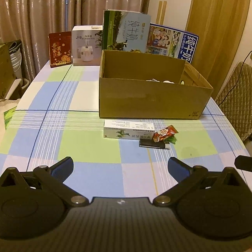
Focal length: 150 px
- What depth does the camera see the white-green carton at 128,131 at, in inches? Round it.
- Roughly 14 inches
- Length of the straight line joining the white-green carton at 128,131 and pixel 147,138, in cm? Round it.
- Roughly 6 centimeters
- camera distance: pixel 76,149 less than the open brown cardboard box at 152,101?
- Yep
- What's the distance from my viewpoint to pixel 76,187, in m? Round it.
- Roughly 0.27 meters
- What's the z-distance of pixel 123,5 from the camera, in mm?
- Roughly 1103 millimeters
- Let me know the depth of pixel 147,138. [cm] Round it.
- Roughly 37 centimeters
